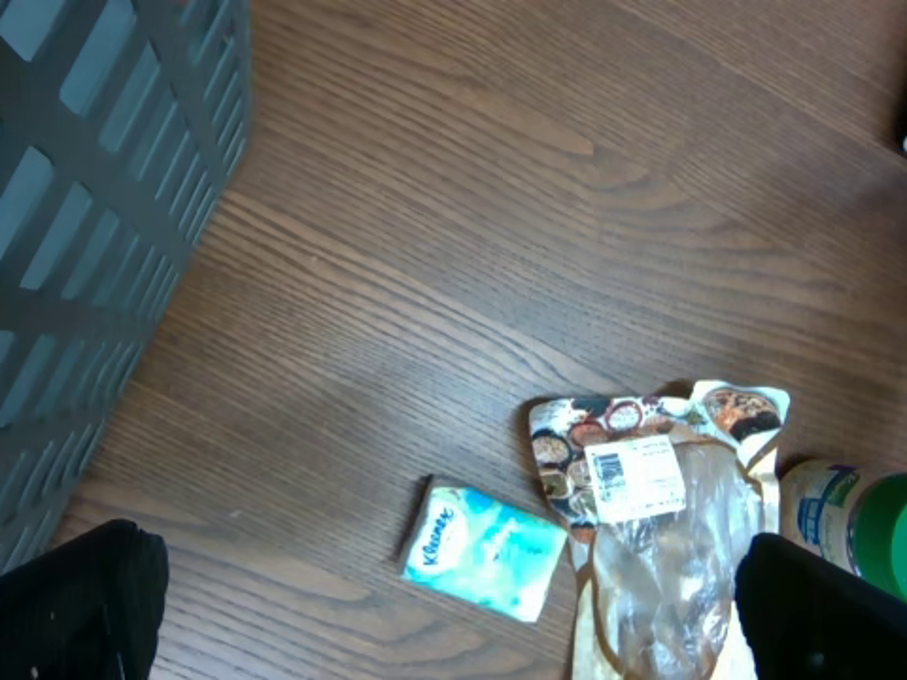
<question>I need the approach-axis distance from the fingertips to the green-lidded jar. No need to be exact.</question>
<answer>Approximately 15 centimeters</answer>
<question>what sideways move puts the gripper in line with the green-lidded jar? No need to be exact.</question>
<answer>22 centimeters right</answer>
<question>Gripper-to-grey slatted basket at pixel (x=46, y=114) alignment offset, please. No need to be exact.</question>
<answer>8 centimeters left, then 6 centimeters up</answer>
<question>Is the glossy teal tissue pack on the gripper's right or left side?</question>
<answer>Right</answer>
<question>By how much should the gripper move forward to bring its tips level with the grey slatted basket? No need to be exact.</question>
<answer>Approximately 6 centimeters</answer>
